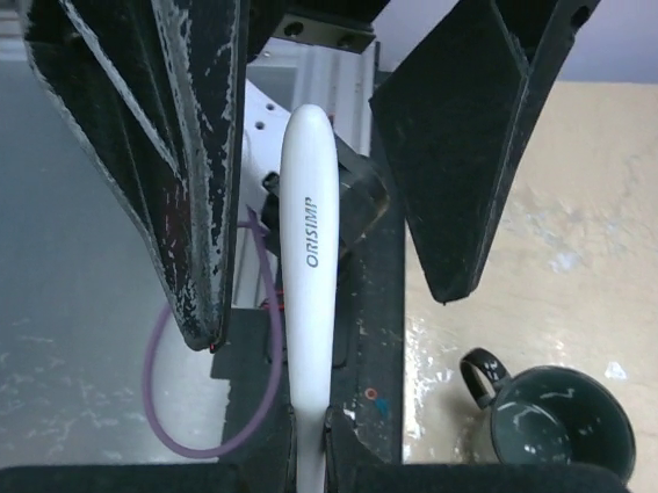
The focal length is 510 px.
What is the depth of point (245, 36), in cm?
8.6
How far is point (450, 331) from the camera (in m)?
0.450
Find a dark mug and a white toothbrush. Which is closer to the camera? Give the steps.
Dark mug: pixel (556, 420), depth ≈ 39.5 cm
White toothbrush: pixel (310, 171), depth ≈ 12.6 cm
Comparison: 12.6 < 39.5
Closer to the camera: white toothbrush
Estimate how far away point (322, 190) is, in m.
0.127
